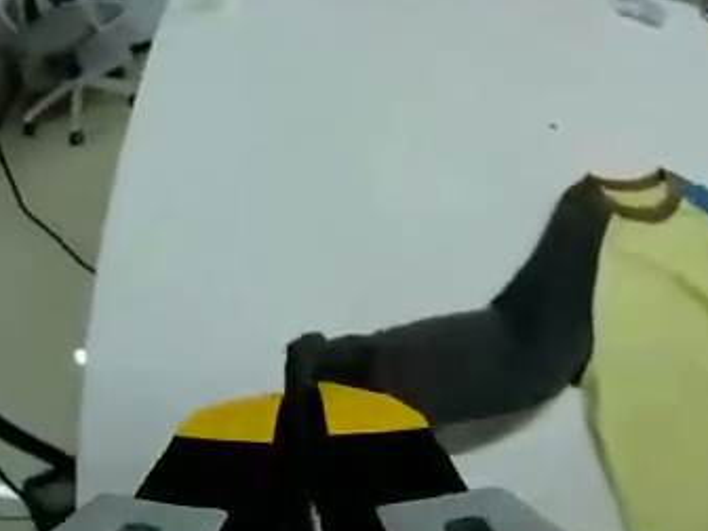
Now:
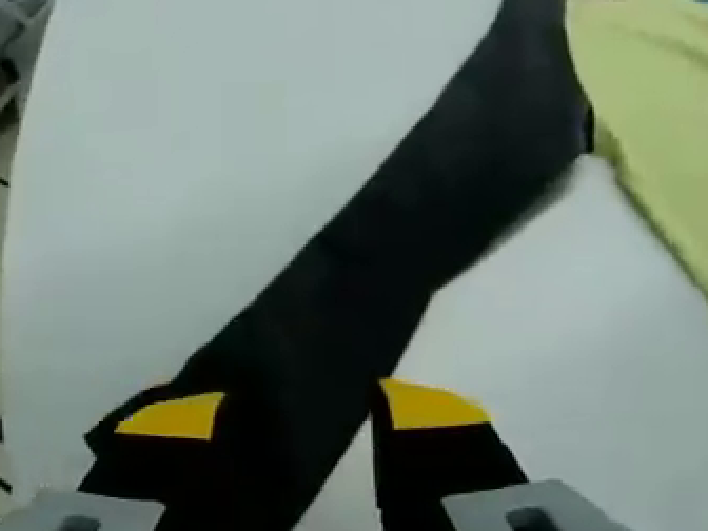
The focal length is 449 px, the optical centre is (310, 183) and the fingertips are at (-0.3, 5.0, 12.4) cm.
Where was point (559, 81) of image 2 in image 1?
[576, 315]
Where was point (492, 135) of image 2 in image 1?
[499, 353]
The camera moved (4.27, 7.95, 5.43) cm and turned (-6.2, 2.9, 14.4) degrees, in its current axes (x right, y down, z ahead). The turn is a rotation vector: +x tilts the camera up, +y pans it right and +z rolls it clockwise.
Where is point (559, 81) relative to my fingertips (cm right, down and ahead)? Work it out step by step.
Same point in image 1: (576, 315)
Lens distortion: too large to triangulate
Depth ≈ 24.0 cm
Right of the camera ≈ 15.3 cm
Down from the camera ≈ -6.3 cm
From the fingertips = (right, down, depth) - fingertips = (15.3, -6.3, 24.0) - (-0.3, 5.0, 12.4) = (15.6, -11.3, 11.6) cm
Between the fingers? no
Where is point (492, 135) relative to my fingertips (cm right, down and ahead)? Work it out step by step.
Same point in image 1: (499, 353)
Lens distortion: too large to triangulate
Depth ≈ 21.9 cm
Right of the camera ≈ 9.5 cm
Down from the camera ≈ -2.5 cm
From the fingertips = (right, down, depth) - fingertips = (9.5, -2.5, 21.9) - (-0.3, 5.0, 12.4) = (9.8, -7.5, 9.5) cm
Between the fingers? no
